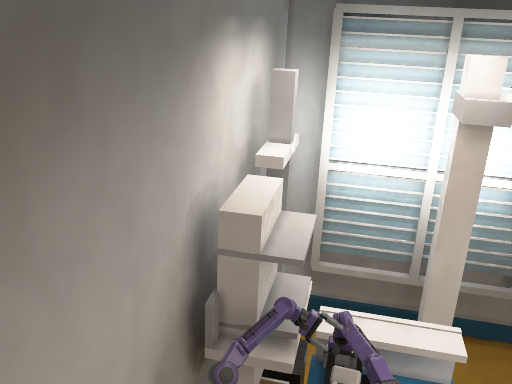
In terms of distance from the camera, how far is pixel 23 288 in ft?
3.439

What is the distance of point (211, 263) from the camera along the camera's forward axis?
2500 millimetres

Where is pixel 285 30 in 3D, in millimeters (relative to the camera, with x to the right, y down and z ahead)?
(231, -1262, 3836)

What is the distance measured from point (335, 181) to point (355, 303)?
1.212 m

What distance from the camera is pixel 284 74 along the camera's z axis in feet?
9.309

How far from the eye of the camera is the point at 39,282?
3.612 ft

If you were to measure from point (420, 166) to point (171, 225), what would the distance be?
2.630m

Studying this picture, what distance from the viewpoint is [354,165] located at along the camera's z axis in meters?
3.990

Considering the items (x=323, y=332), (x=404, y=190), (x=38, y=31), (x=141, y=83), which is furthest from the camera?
(x=404, y=190)

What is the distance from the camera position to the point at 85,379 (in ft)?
4.456

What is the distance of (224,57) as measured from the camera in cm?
230.5

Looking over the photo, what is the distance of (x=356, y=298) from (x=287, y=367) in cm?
264.5

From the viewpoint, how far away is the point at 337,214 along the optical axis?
4223 millimetres

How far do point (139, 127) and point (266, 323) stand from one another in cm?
83.3

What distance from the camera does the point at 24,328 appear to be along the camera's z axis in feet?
3.502

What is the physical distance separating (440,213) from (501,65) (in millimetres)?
831

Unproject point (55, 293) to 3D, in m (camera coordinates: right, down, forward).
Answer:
(-0.477, 0.241, 1.168)

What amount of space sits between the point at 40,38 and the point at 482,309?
4313 millimetres

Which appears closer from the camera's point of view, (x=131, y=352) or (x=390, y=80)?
(x=131, y=352)

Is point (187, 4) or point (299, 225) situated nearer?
point (187, 4)

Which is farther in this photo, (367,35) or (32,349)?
(367,35)

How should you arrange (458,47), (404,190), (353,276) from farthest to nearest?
(353,276)
(404,190)
(458,47)

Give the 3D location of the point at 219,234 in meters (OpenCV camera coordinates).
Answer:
(-0.150, 0.175, 2.018)
